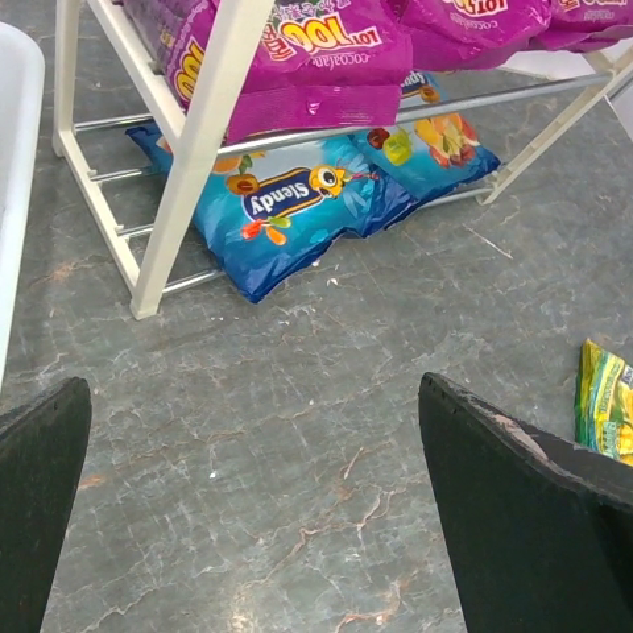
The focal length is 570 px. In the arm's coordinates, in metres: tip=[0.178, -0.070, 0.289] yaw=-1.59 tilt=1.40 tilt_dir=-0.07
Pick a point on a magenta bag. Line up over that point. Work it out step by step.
Magenta bag: at (330, 66)
Spot straight below the gripper: (125, 540)
Gap right in the image ≈ 0.056 m
Gap up in the image ≈ 0.206 m
Image right, in the arm's axes = (cos(yaw), sin(yaw)) = (cos(-1.59), sin(-1.59)) = (-0.019, -1.000)
Image up, in the arm's axes = (-sin(yaw), cos(yaw)) = (1.000, -0.019)
Move = gap right * image right + gap up * image up = 0.056 * (-0.019, -1.000) + 0.206 * (1.000, -0.019) = (0.205, -0.060) m
Target = tip + move = (0.178, -0.070) + (0.205, -0.060) = (0.383, -0.130) m
Length of the move = sqrt(0.205^2 + (-0.060)^2) = 0.214 m
Lined up already (within 0.02 m)? 0.214 >= 0.02, so no
